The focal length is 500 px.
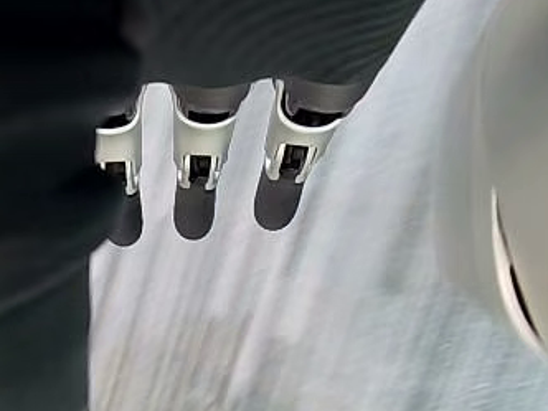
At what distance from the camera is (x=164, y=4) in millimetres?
63

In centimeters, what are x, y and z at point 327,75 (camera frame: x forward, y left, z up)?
(9.5, -0.9, 2.2)

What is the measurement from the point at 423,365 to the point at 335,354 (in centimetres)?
9.4

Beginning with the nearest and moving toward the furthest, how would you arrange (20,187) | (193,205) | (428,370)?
(20,187) → (193,205) → (428,370)

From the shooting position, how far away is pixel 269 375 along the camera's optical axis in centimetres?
63.8

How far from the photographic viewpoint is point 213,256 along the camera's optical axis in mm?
692

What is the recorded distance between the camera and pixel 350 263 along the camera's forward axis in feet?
2.078

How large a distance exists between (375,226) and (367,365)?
0.536 ft

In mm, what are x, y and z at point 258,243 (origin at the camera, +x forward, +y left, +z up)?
(677, 21, -51)

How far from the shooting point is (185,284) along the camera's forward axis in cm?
69.8

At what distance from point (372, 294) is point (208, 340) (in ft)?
0.729

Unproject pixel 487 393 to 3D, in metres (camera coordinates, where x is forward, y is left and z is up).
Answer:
(0.564, -0.220, -0.200)

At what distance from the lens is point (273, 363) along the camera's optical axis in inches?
25.18

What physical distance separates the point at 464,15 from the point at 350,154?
0.184m

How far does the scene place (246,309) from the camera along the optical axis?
0.664 meters

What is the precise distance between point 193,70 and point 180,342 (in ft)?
2.143

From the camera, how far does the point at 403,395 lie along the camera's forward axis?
587 millimetres

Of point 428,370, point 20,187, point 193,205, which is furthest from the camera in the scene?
point 428,370

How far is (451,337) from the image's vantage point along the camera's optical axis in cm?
58.6

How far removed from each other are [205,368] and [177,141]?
578 mm

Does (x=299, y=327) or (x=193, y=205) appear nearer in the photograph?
(x=193, y=205)

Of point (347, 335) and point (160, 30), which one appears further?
point (347, 335)

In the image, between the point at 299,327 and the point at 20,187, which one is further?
the point at 299,327
